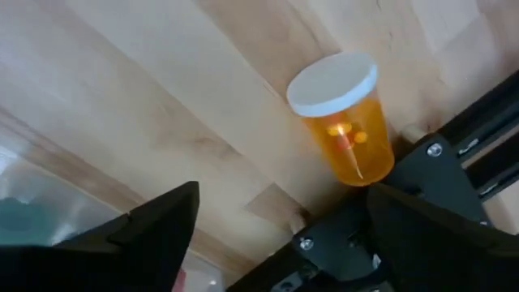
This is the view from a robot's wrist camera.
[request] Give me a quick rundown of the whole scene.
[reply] An orange translucent pill bottle with a white cap is on a light wood surface, next to black mechanical parts with visible screws. Dark gripper fingers come in along the bottom edge. A clear or whitish container with something teal in it is partly visible at the lower left.
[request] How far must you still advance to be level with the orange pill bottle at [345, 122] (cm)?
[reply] Approximately 2.8 cm.
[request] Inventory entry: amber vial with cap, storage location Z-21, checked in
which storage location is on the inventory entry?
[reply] The entry lists storage location Z-21.
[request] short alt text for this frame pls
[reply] Pill bottle near a black gripper
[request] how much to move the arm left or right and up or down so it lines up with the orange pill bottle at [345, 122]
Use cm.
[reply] That's 3.0 cm right and 2.3 cm up.
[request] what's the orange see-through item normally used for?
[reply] Storing pills or tablets
